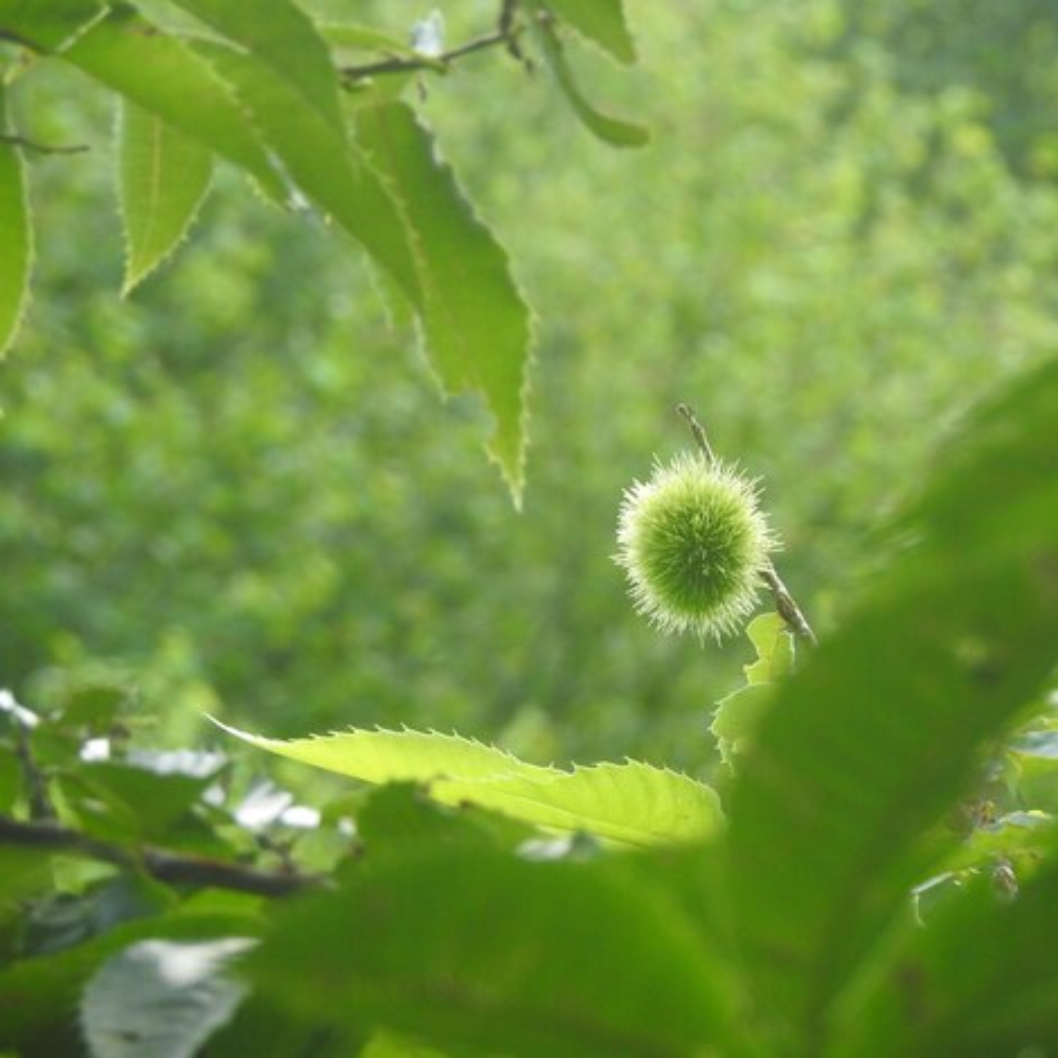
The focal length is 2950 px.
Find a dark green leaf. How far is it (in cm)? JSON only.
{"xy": [458, 280], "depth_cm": 79.0}
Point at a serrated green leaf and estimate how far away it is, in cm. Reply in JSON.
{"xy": [518, 784], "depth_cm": 66.6}
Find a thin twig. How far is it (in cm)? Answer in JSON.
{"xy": [768, 568], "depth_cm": 83.4}
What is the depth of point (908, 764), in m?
0.489
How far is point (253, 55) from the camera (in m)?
0.734
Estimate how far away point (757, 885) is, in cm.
49.4
